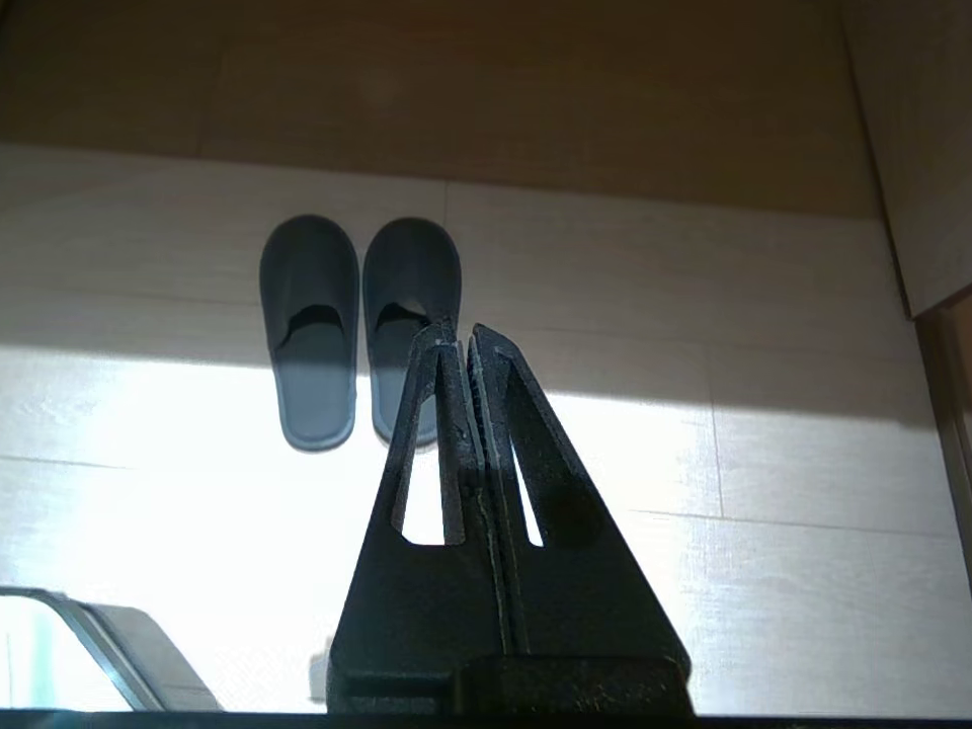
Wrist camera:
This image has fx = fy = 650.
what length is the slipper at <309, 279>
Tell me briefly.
The estimated length of the slipper at <309, 279> is 269 millimetres.
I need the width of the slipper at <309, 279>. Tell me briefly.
The real-world width of the slipper at <309, 279> is close to 98 millimetres.
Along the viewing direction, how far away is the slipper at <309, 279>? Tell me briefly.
The slipper at <309, 279> lies at roughly 681 millimetres from the camera.
